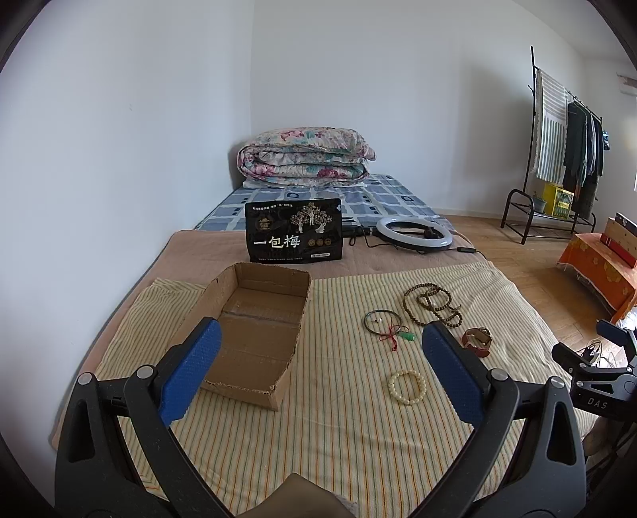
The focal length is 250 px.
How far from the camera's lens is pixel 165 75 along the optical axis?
1.604ft

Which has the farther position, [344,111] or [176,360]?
[344,111]

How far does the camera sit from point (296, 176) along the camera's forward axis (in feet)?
4.179

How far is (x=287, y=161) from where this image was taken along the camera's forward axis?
4.067 ft

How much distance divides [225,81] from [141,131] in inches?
29.26

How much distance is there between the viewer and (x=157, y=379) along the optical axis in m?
0.062

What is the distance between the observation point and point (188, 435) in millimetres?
221

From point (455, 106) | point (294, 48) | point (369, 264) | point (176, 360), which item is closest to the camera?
point (176, 360)

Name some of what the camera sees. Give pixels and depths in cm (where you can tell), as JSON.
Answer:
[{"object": "cardboard box", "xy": [255, 331], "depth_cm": 39.7}, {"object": "cream bracelet", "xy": [407, 387]}]

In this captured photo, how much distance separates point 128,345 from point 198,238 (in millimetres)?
429

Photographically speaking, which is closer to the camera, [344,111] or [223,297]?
[223,297]

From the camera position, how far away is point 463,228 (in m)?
1.662

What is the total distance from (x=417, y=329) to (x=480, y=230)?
5.527 ft

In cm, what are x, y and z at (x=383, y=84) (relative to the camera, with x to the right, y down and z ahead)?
(46.5, -120.3, 143.3)

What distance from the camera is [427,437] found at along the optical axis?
0.748 feet

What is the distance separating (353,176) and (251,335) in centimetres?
111.3

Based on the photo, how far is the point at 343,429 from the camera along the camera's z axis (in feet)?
0.829

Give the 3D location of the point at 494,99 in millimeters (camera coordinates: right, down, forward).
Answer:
(1505, -1311, 1396)
